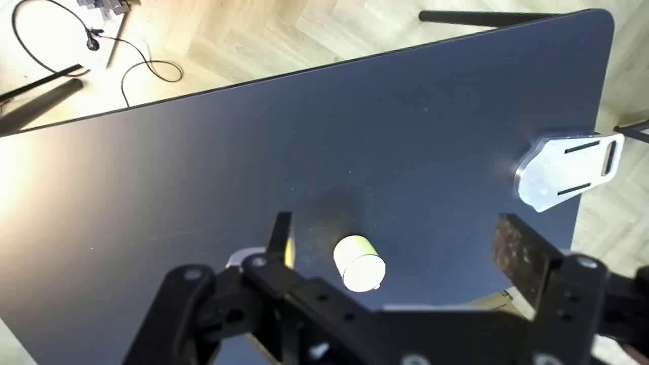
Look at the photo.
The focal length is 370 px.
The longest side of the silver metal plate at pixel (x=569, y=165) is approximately 294 mm.
